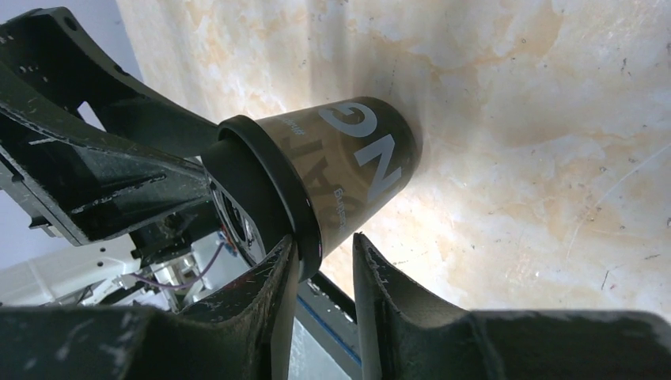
1. Say the depth of the cup seen at 348,170. I need it in cm. Just the number.
16.0
2. What's the depth of the spot at pixel 28,34 in this frame, in cm? Just the number.
17.8
3. Which one's nearer, the spot at pixel 525,91 or the spot at pixel 247,85?
spot at pixel 525,91
4. How far into the scene is the spot at pixel 335,310, counting from the camera, in cm? Just the number.
40.1
5. The spot at pixel 577,167 from the cup seen at 348,170, distance, in cm? Just the number.
9.9
6. Estimate the camera's range to the spot at pixel 312,200. I need it in cm. Just the number.
14.3
